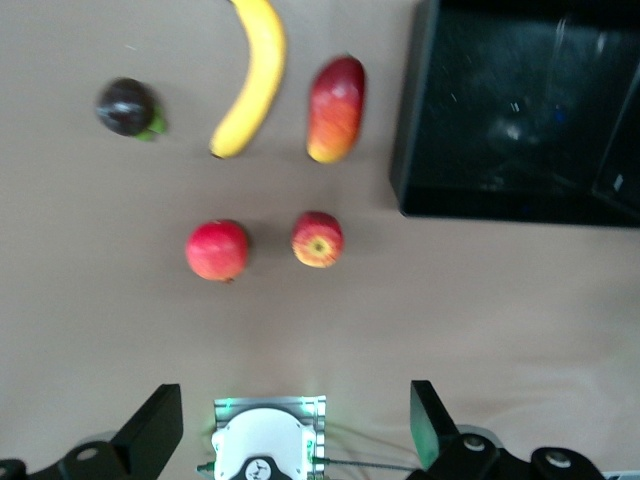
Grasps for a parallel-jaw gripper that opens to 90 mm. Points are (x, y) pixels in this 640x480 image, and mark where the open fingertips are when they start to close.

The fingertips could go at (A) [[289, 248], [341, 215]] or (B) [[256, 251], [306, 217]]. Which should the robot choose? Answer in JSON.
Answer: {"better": "A", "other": "finger_hits_object"}

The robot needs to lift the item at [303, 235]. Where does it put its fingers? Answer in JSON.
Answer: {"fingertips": [[285, 241], [348, 232]]}

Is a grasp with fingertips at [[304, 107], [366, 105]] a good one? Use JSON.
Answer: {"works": true}

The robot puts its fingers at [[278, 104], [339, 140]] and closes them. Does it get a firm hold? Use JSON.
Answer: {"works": false, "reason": "finger_hits_object"}

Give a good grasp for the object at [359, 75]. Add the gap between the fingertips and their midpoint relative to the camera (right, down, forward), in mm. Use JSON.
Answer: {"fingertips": [[300, 110], [370, 111]], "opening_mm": 83, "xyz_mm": [14, -157, 457]}

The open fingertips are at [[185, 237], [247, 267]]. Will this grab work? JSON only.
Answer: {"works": true}

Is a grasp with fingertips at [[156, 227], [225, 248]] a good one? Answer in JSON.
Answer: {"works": false, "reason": "finger_hits_object"}

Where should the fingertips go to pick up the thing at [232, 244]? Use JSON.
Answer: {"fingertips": [[185, 236], [251, 259]]}

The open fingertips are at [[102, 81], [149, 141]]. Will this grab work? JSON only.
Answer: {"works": true}

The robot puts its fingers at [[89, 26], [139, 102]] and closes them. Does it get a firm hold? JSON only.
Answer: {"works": false, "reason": "finger_hits_object"}

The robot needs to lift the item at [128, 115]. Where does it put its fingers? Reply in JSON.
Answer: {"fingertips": [[106, 73], [149, 143]]}

